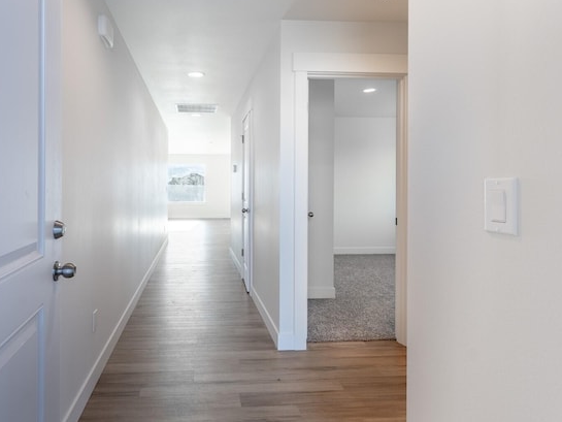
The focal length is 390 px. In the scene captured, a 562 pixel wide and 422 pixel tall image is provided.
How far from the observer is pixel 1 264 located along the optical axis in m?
0.76

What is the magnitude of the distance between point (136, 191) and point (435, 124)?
333cm

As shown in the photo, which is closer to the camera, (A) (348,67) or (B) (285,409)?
(B) (285,409)

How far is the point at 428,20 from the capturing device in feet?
3.68

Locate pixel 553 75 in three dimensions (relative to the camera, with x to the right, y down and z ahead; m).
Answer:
(0.47, -0.23, 0.69)

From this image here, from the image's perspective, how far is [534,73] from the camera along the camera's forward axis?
730mm

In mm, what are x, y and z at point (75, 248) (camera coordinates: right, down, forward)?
(-993, 180, 1846)

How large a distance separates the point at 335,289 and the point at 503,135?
3.94 metres

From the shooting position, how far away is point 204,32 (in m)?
2.97

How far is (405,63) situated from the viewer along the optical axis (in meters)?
2.93

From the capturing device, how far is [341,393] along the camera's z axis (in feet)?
7.32

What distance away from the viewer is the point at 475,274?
0.91 metres

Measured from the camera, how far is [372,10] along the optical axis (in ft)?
8.81

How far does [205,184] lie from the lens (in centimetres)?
1416

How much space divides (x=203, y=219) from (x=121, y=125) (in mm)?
11394

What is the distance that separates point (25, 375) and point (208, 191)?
13542mm

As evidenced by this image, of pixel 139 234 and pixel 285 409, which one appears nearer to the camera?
pixel 285 409

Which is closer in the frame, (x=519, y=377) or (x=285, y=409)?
(x=519, y=377)

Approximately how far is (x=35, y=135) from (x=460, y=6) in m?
1.08

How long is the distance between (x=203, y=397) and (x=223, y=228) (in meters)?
9.17

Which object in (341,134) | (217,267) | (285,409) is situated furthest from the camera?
(341,134)

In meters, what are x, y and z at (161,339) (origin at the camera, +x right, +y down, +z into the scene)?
(-0.92, 0.99, 2.95)

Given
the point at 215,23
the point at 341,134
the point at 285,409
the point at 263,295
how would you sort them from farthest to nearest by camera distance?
the point at 341,134, the point at 263,295, the point at 215,23, the point at 285,409
